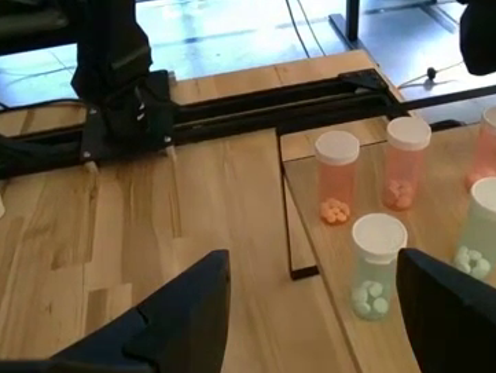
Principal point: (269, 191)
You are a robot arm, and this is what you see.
Prompt: vector from the fingertips to the pink bottle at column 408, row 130, camera axes (x forward, y right, z down), in cm?
Response: (16.4, 7.0, -5.5)

